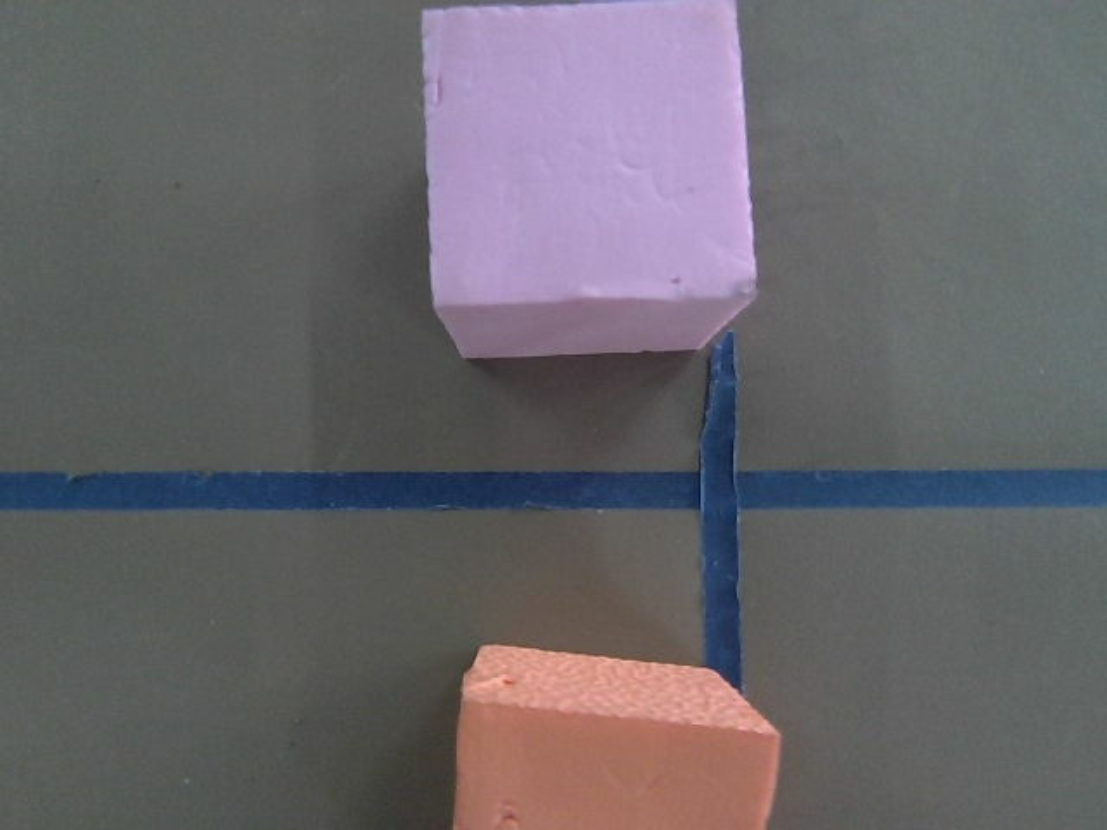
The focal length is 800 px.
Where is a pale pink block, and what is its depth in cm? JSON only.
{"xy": [594, 225], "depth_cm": 15.4}
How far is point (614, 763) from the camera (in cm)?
14.0
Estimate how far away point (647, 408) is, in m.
0.210
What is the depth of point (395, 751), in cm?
20.0
